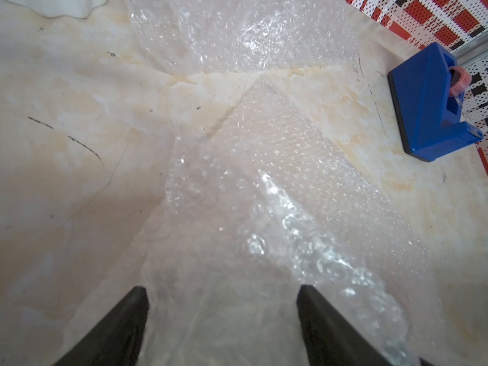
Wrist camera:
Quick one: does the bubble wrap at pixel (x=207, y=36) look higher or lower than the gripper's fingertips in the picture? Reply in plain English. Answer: The bubble wrap at pixel (x=207, y=36) is higher in the picture.
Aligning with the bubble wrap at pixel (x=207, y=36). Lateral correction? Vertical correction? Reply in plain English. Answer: Aiming the tool tip at the bubble wrap at pixel (x=207, y=36) without moving forward requires 0.009 meters left and 0.108 meters up.
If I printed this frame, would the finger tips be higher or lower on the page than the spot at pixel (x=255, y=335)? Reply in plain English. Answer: In the frame, the finger tips appear higher than the spot at pixel (x=255, y=335).
